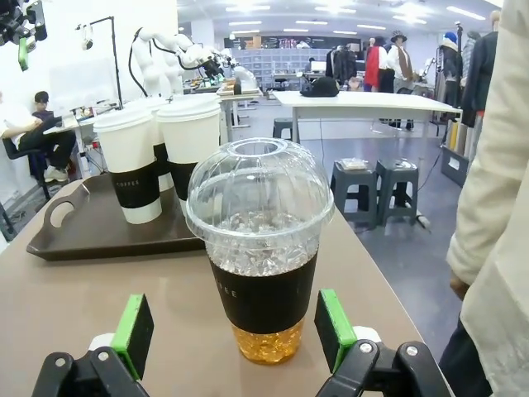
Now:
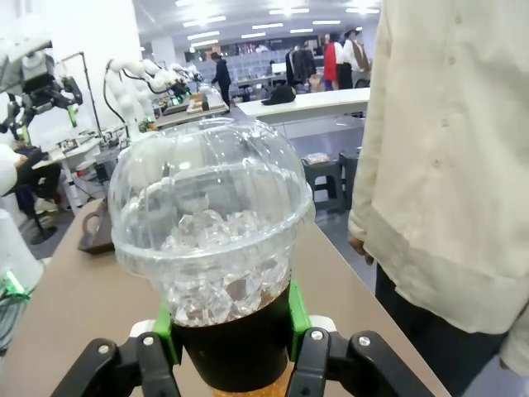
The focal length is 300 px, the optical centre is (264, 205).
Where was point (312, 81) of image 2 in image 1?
[350, 84]
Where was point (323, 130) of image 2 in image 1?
[358, 134]
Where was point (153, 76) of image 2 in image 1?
[185, 51]
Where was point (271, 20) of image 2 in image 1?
[316, 16]
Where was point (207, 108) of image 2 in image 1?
[239, 92]
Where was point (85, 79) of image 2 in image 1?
[111, 45]
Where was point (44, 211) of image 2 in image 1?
[53, 180]
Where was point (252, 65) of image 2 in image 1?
[291, 60]
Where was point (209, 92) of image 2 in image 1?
[244, 75]
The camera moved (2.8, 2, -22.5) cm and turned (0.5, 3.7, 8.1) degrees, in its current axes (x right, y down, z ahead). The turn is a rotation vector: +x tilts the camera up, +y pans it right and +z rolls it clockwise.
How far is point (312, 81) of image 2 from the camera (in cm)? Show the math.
In image 1: (350, 84)
Lens distortion: too large to triangulate
Depth by eye ≈ 582.0 cm
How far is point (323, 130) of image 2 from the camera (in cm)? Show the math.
In image 1: (358, 134)
Lens distortion: small
Without the rotation = (358, 134) rotated by (-0.5, -3.7, -8.1) degrees = (327, 127)
Parallax in x = 327 - 323 = 4 px, too small to triangulate
Depth by eye ≈ 466.8 cm
